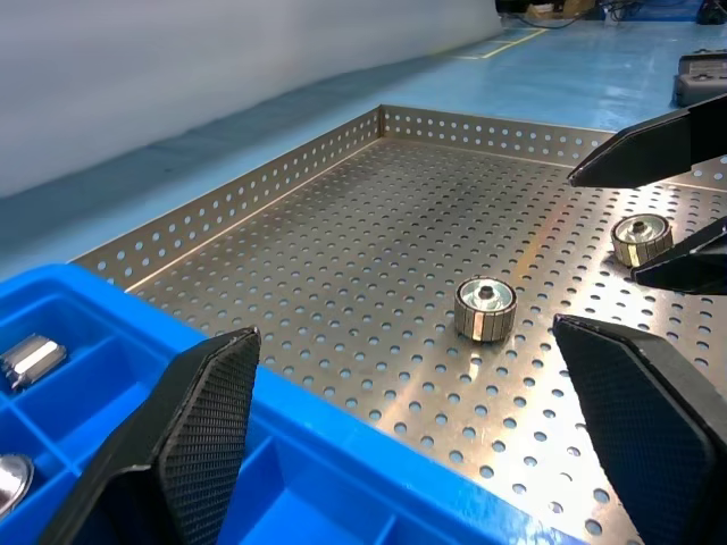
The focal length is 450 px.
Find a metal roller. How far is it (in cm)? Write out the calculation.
Location: (485, 301)
Opposite edges: (483, 341), (487, 277)
Size in the image = √((487 - 483)² + (341 - 277)²) = 64 px
Real size ≈ 4.0 cm
Depth = focal length × real size / size in the image = 450 × 4.0 / 64 = 28.1 cm
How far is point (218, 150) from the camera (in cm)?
57.0
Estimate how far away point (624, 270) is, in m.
0.315
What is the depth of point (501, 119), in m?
0.476
